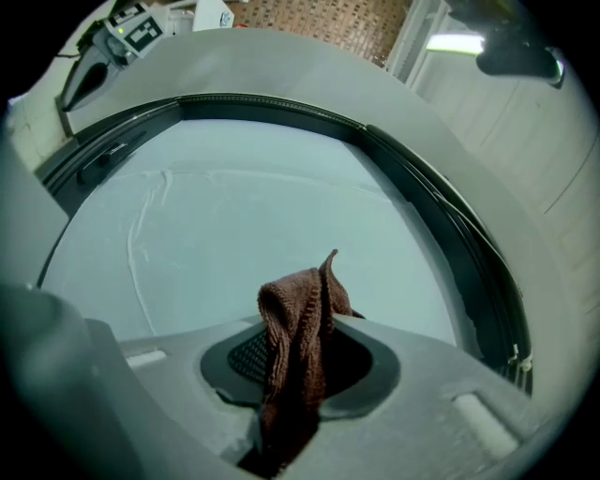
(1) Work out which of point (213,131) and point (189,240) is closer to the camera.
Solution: Point (189,240).
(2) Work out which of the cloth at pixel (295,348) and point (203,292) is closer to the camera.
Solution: The cloth at pixel (295,348).
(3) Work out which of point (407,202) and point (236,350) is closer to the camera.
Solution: Point (236,350).
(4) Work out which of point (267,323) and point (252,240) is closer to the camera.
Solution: Point (267,323).
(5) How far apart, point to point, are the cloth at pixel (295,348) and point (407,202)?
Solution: 43.6 cm.
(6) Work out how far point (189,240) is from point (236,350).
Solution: 12.4 cm.
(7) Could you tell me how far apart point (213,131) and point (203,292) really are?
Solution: 43.9 cm.
